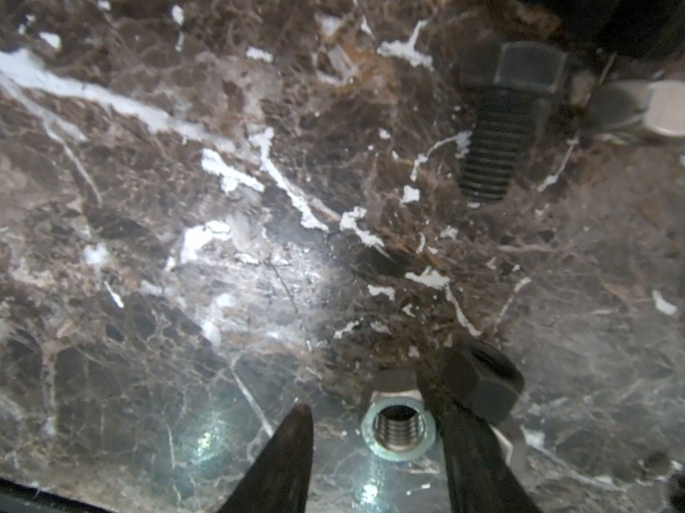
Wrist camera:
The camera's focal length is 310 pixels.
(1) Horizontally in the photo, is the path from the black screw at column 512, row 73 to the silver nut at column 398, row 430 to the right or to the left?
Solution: left
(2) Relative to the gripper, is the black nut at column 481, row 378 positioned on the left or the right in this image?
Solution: right
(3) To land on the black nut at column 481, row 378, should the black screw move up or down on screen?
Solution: down
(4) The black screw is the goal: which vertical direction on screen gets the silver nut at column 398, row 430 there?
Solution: up
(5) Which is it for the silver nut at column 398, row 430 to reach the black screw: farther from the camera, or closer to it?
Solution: closer
